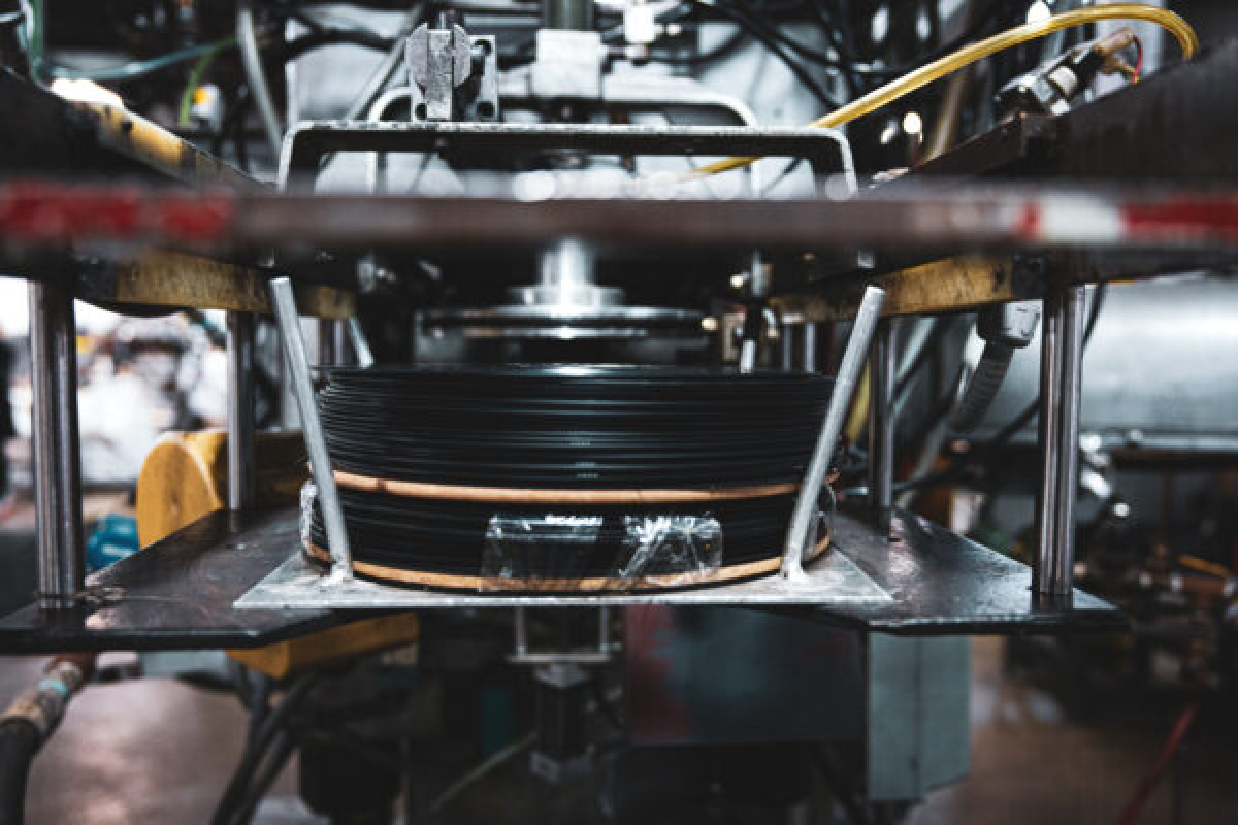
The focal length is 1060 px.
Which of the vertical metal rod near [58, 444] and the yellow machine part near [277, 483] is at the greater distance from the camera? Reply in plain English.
Of the vertical metal rod near [58, 444] and the yellow machine part near [277, 483], the one farther from the camera is the yellow machine part.
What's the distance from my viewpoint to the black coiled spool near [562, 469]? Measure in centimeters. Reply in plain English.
In camera coordinates, the black coiled spool near [562, 469] has a depth of 81.5cm.
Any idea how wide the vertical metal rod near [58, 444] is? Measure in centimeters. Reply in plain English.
Width-wise, the vertical metal rod near [58, 444] comes in at 3.4cm.
